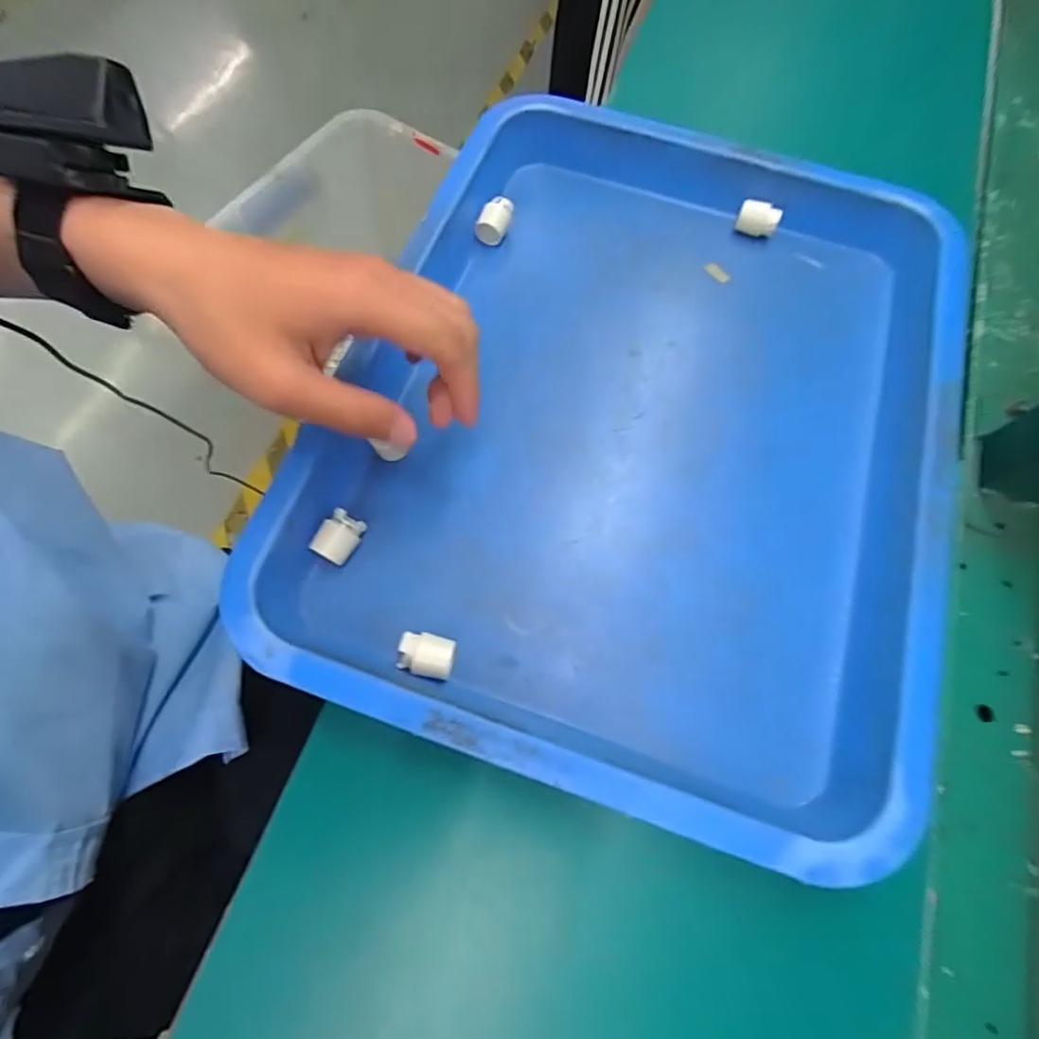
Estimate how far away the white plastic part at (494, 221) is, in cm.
39.5
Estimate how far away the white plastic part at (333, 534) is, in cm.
31.0
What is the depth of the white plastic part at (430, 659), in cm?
28.7
